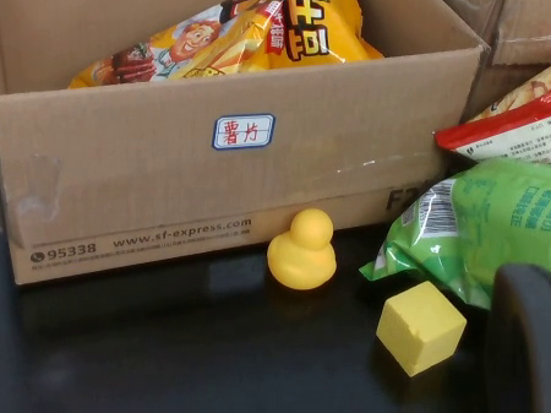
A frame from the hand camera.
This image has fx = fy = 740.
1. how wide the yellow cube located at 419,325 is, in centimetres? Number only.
5.0
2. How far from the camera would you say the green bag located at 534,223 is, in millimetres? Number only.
430
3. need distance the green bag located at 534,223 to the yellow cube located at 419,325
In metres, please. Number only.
0.093
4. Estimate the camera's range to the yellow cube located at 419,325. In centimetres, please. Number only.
45.5
